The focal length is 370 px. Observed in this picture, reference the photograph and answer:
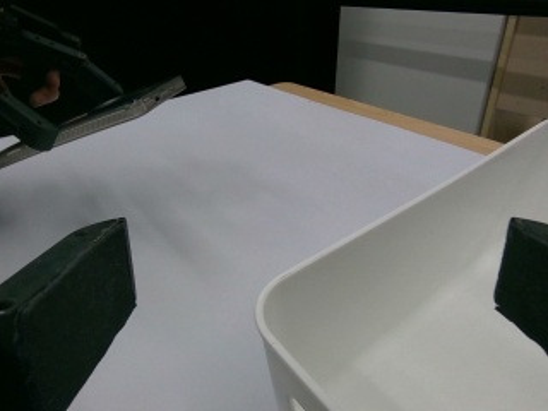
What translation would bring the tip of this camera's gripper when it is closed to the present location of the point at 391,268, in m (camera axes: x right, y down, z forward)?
(0.051, 0.026, 0.081)

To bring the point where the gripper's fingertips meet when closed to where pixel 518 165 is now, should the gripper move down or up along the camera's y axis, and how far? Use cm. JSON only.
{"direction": "up", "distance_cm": 3.4}

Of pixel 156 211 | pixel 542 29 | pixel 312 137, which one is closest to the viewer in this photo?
pixel 156 211

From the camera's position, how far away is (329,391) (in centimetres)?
19.7

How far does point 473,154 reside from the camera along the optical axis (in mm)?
429

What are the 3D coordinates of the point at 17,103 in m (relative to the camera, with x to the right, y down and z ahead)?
(-0.170, -0.068, 0.249)

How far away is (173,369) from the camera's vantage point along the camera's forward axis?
219mm

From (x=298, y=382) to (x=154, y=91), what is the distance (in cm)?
22.0

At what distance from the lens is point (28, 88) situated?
0.326m

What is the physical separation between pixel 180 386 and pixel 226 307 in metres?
0.060

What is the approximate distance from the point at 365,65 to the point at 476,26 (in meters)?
0.524

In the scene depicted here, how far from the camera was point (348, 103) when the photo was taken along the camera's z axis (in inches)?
26.21

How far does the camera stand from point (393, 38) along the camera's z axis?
1598 mm

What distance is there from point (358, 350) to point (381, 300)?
0.032m

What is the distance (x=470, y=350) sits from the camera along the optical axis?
0.705ft

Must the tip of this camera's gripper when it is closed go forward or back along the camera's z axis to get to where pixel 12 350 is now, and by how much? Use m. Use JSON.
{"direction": "back", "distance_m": 0.058}

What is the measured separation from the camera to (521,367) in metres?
0.204

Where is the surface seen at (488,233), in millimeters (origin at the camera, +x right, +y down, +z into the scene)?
(159, 21, 271)

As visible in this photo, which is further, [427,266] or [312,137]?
[312,137]

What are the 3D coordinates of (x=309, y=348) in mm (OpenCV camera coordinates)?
(17, 67, 174)

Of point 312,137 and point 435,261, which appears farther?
point 312,137

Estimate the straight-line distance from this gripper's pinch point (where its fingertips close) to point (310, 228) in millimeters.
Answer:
215

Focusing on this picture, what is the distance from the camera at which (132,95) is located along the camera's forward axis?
0.262 meters

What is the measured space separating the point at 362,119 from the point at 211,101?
0.274m

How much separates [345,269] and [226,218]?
19.7cm

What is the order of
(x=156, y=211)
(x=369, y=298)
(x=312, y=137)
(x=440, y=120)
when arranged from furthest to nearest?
(x=440, y=120), (x=312, y=137), (x=156, y=211), (x=369, y=298)
